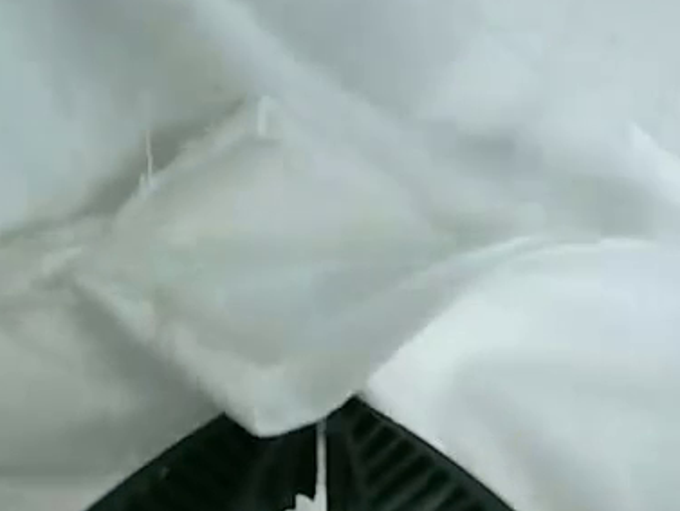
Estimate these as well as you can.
Need depth of the spot at (567, 232) from the camera. Report lengths in inches. Roughly is fine. Reply in plain English.
Its depth is about 6 in.
I'd like the distance from the camera to the spot at (312, 268). Report lengths in inches. Roughly is fine. Reply in plain English.
That's 6 in.
Tell me if the spot at (641, 159) is beyond 11 in from the camera. Return a boolean.
false
How far does the spot at (641, 159) sit from the spot at (417, 347) in inches? Roughly is fine. Reply in plain English.
About 2 in, straight-line.
